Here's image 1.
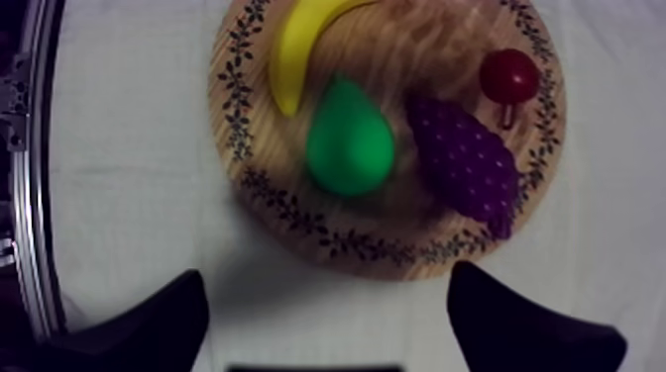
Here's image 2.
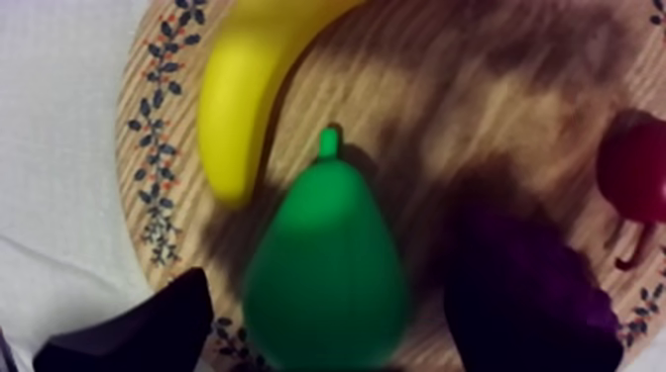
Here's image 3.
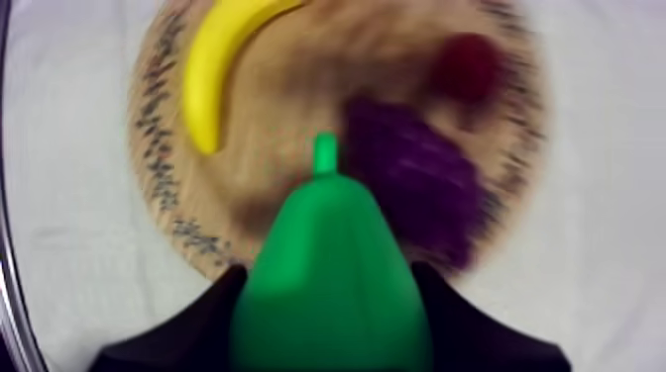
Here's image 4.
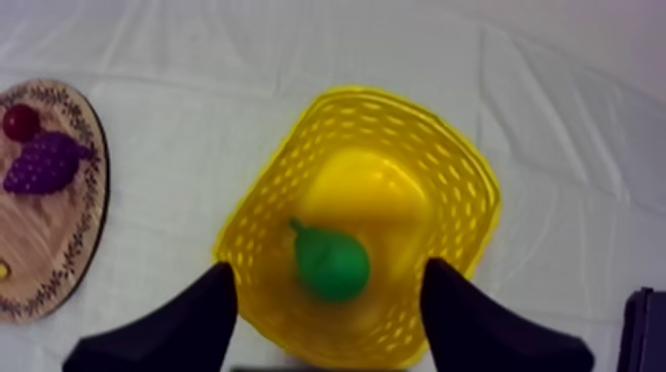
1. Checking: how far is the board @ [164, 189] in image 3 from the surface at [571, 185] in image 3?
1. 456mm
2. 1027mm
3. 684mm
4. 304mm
4
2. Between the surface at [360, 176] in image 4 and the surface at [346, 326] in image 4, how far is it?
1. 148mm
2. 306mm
1
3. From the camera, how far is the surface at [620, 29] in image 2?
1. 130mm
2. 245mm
1
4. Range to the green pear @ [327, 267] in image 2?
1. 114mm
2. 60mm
1
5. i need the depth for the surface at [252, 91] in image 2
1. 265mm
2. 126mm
2
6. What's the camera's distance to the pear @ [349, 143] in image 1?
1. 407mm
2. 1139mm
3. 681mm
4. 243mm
4
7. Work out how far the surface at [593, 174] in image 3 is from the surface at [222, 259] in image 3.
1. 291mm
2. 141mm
1
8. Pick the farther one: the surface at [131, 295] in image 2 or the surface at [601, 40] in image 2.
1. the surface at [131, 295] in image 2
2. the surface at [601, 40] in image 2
1
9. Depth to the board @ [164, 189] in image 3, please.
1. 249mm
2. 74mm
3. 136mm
1
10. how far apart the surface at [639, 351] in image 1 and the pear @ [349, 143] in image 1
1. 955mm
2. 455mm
2
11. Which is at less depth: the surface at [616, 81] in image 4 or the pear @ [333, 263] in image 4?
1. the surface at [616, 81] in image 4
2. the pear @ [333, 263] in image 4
2
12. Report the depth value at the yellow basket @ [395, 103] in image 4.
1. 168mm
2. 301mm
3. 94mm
2
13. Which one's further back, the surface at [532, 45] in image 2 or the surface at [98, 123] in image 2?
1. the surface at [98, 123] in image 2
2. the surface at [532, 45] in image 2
1
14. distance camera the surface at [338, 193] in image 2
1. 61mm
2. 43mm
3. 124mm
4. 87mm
3
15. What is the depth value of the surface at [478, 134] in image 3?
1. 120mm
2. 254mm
2
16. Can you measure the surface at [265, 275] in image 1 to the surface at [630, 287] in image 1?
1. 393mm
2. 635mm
1
